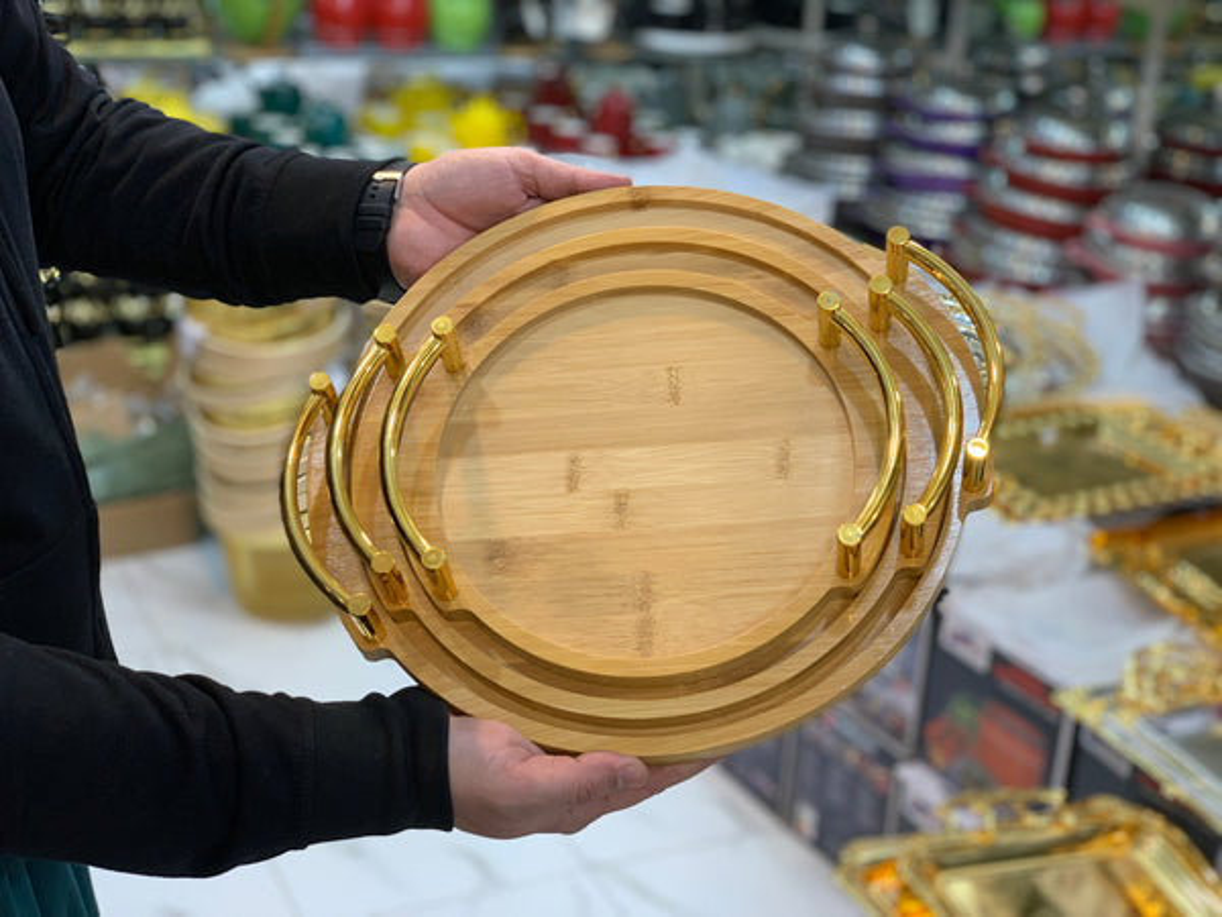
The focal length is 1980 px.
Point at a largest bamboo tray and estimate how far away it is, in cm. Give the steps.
Location: (648, 469)
Edge pixels: (294, 543), (996, 396)
Size in the image = sqrt((996 - 294)^2 + (543 - 396)^2) = 717 px
Actual size ≈ 36.0 cm
Distance = focal length * actual size / size in the image = 1980 * 36.0 / 717 = 99.4 cm
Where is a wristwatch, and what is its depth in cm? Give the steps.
Location: (379, 227)
Edge pixels: (379, 298), (383, 166)
Size in the image = sqrt((383 - 379)^2 + (298 - 166)^2) = 132 px
Actual size ≈ 7.3 cm
Distance = focal length * actual size / size in the image = 1980 * 7.3 / 132 = 109.5 cm
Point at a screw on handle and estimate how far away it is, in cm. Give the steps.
Location: (982, 329)
Edge pixels: (903, 227), (986, 481)
Size in the image = sqrt((986 - 903)^2 + (481 - 227)^2) = 267 px
Actual size ≈ 13.8 cm
Distance = focal length * actual size / size in the image = 1980 * 13.8 / 267 = 102.3 cm
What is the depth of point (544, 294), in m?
1.048
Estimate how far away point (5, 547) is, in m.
0.972
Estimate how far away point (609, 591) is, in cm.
97.2
